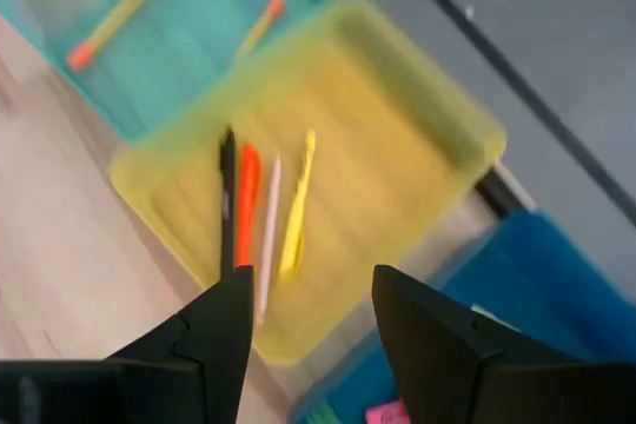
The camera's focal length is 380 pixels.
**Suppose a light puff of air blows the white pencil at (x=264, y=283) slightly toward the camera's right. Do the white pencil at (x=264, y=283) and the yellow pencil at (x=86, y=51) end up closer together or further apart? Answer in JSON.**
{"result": "further apart"}

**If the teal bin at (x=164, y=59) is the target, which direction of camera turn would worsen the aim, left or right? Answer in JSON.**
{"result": "right"}

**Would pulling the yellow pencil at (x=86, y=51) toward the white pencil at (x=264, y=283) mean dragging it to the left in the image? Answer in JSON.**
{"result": "no"}

